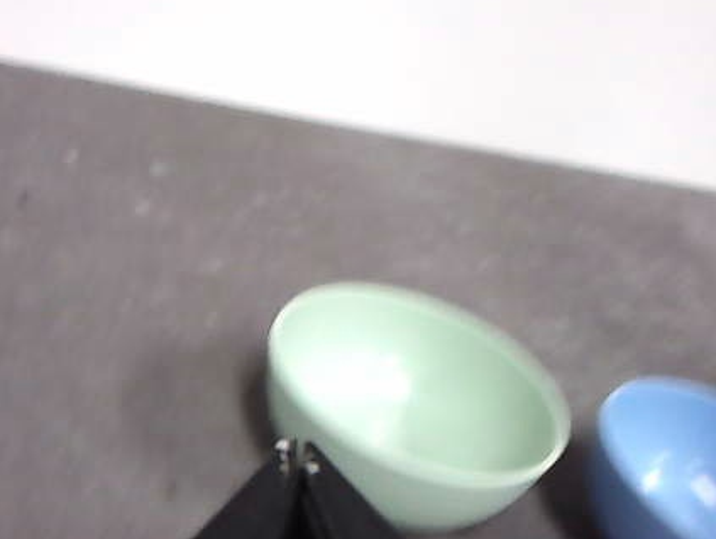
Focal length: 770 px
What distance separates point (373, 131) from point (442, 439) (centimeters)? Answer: 51.3
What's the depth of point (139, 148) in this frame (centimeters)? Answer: 63.3
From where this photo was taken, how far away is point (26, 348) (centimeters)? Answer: 36.6
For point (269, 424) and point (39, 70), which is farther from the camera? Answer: point (39, 70)
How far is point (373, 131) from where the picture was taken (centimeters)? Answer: 83.6
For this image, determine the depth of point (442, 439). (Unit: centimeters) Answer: 38.0
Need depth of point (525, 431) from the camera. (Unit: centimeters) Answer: 36.0
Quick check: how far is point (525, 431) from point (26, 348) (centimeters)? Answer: 24.3
